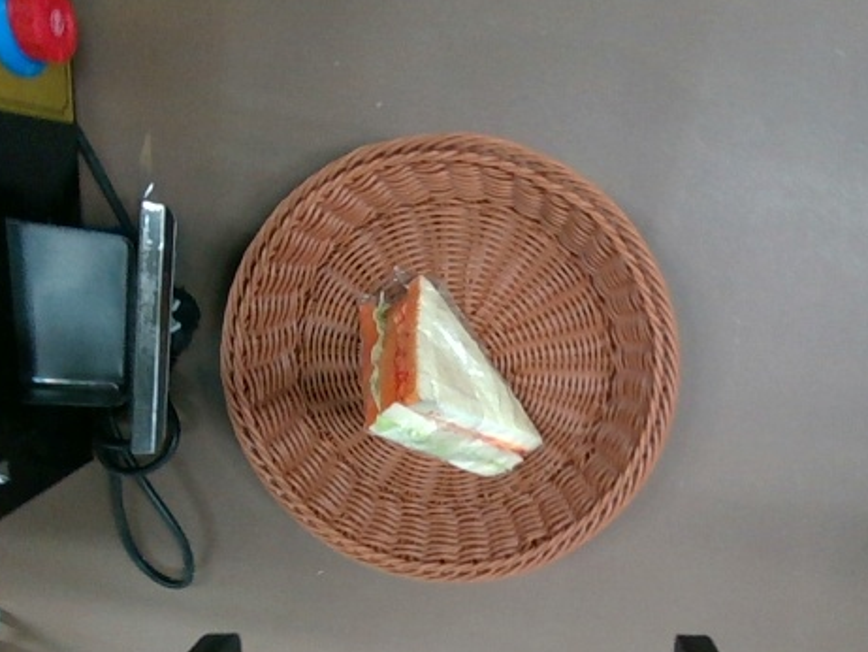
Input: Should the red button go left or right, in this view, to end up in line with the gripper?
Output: right
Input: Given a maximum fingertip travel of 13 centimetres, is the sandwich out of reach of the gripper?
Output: Yes.
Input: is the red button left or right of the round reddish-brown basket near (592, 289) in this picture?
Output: left
